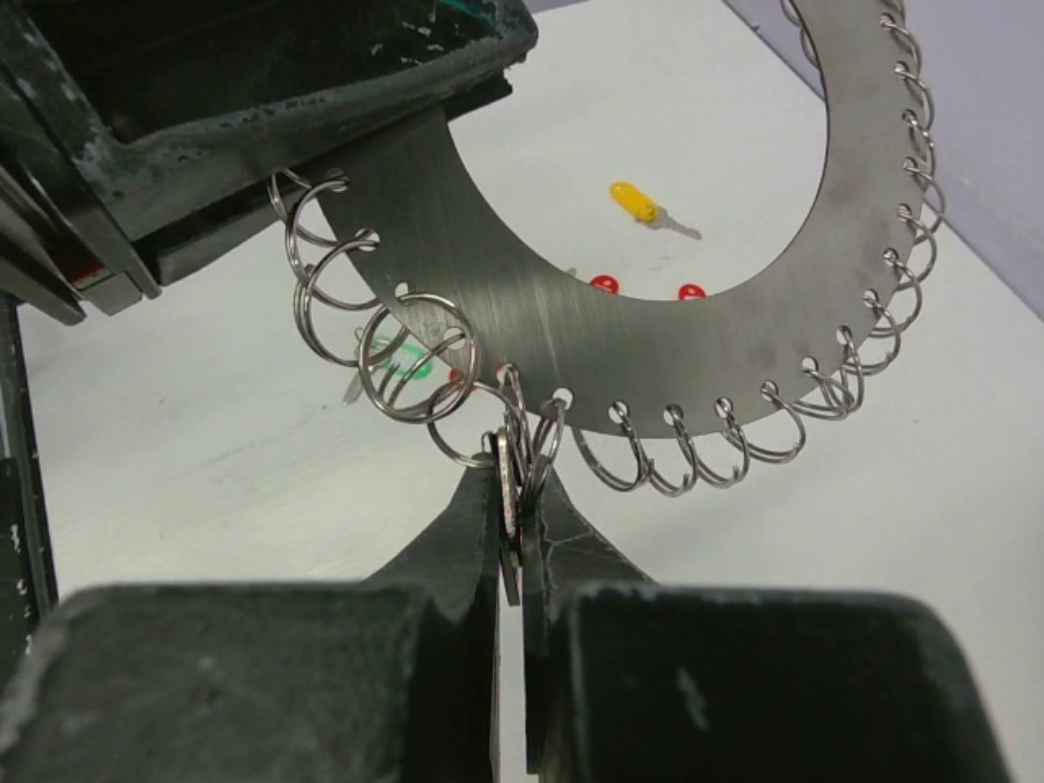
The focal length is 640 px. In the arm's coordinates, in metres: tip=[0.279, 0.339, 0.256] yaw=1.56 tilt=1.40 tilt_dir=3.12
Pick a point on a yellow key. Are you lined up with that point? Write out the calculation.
Yellow key: at (625, 194)
Going straight down, the gripper lands at: (513, 465)
Error right in the image ≈ 0.104 m
Error up in the image ≈ 0.339 m
Image right, in the arm's axes = (cos(yaw), sin(yaw)) = (cos(1.56), sin(1.56)) = (0.011, 1.000)
Image up, in the arm's axes = (-sin(yaw), cos(yaw)) = (-1.000, 0.011)
Move = error right × image right + error up × image up = 0.104 × (0.011, 1.000) + 0.339 × (-1.000, 0.011) = (-0.338, 0.108) m
New position = tip + move = (0.279, 0.339) + (-0.338, 0.108) = (-0.059, 0.447) m
Length of the move = √((-0.338)² + 0.108²) = 0.355 m
Lined up (within 0.02 m)? 0.355 ≥ 0.02, so no
